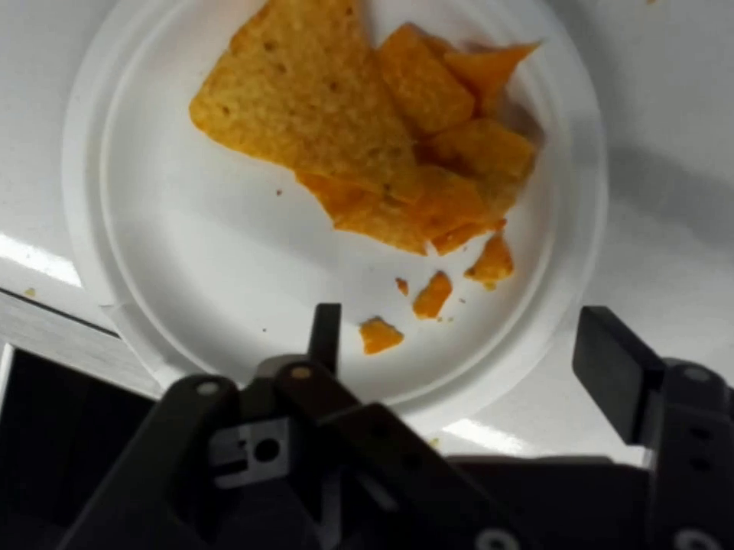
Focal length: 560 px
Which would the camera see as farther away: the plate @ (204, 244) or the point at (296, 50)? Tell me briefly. The farther one is the plate @ (204, 244).
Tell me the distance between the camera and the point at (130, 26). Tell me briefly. Roughly 15.4 centimetres.
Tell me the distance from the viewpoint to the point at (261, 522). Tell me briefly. Somewhere near 20.4 centimetres.
